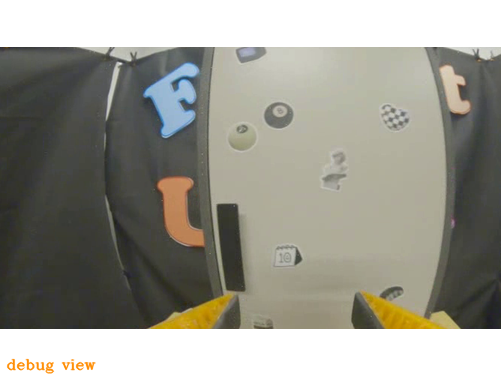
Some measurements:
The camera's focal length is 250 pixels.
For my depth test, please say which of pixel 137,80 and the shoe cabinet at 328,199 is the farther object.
pixel 137,80
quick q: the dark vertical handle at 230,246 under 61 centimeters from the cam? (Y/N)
Y.
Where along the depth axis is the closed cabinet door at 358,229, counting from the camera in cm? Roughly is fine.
31
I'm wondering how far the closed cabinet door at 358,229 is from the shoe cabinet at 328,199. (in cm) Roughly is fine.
7
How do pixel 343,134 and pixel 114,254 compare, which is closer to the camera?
pixel 343,134
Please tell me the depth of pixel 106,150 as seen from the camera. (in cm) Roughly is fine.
103
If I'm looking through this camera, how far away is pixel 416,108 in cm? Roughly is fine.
29
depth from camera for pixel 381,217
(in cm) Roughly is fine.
31
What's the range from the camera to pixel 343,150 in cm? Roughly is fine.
31
